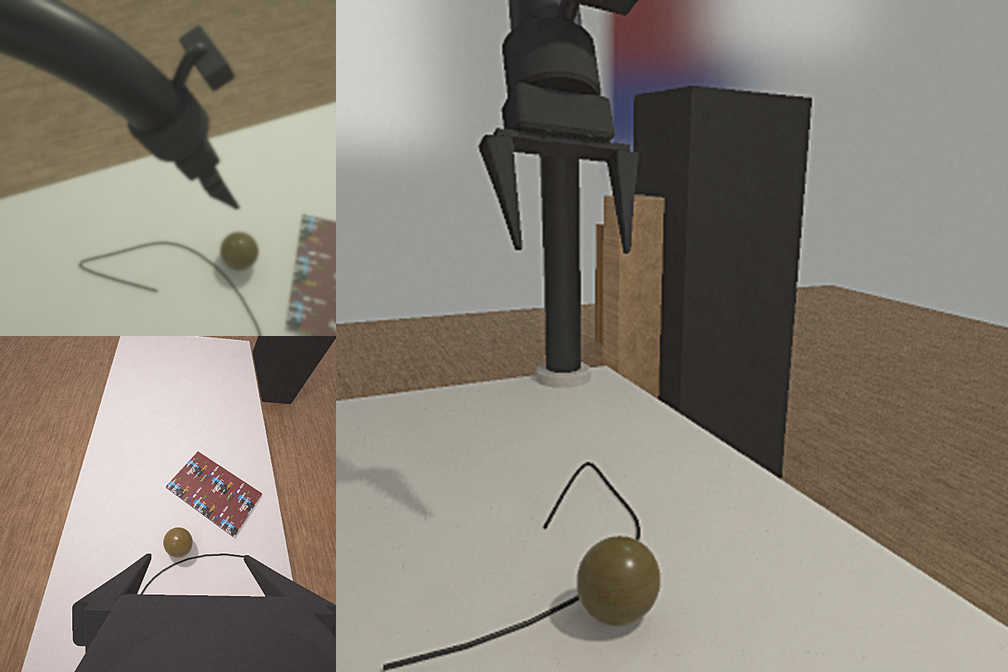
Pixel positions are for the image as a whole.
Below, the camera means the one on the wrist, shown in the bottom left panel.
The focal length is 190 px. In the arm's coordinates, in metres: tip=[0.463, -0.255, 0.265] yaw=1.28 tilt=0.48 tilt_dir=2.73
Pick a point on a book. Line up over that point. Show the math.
Book: pixel (214, 492)
Spot straight below the gripper: (182, 569)
Gap right in the picture ≈ 0.081 m
Gap up in the picture ≈ 0.191 m
Picture right, in the arm's axes = (cos(yaw), sin(yaw)) = (cos(1.28), sin(1.28)) = (0.287, 0.958)
Picture up, in the arm's axes = (-sin(yaw), cos(yaw)) = (-0.958, 0.287)
Move = gap right · picture right + gap up · picture up = 0.081 · (0.287, 0.958) + 0.191 · (-0.958, 0.287) = (-0.160, 0.132) m
Goal = tip + move = (0.463, -0.255) + (-0.160, 0.132) = (0.303, -0.123) m
Length of the move = √((-0.160)² + 0.132²) = 0.207 m
Lined up before the move (within 0.02 m)? 0.207 ≥ 0.02, so no
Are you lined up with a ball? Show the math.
Ball: pixel (177, 542)
Spot straight below the gripper: (182, 569)
Gap right in the picture ≈ -0.014 m
Gap up in the picture ≈ 0.048 m
Picture right, in the arm's axes = (cos(yaw), sin(yaw)) = (cos(1.28), sin(1.28)) = (0.287, 0.958)
Picture up, in the arm's axes = (-sin(yaw), cos(yaw)) = (-0.958, 0.287)
Move = gap right · picture right + gap up · picture up = -0.014 · (0.287, 0.958) + 0.048 · (-0.958, 0.287) = (-0.050, 0.000) m
Goal = tip + move = (0.463, -0.255) + (-0.050, 0.000) = (0.413, -0.255) m
Length of the move = √((-0.050)² + 0.000²) = 0.050 m
Lined up (within 0.02 m)? 0.050 ≥ 0.02, so no
